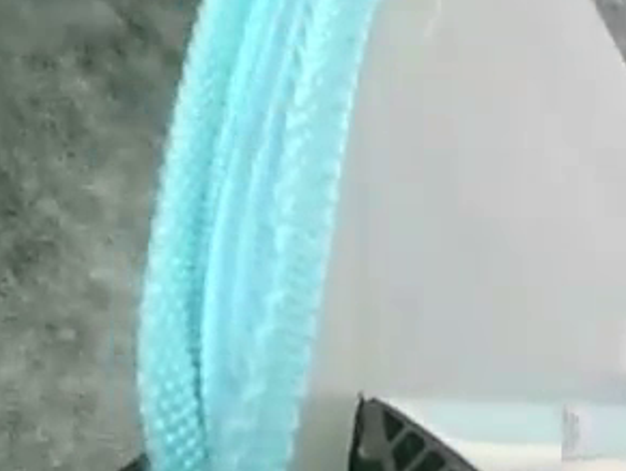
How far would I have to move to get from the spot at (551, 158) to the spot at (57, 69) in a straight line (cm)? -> The segment joining the spot at (551, 158) and the spot at (57, 69) has a length of 11.3 cm.
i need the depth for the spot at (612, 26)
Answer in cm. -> The distance from the camera to the spot at (612, 26) is 27.9 cm.
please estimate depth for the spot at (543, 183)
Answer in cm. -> In camera coordinates, the spot at (543, 183) has a depth of 22.3 cm.
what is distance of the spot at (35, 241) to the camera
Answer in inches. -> The spot at (35, 241) sits 7.8 in from the camera.
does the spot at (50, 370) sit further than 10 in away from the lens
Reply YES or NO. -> NO
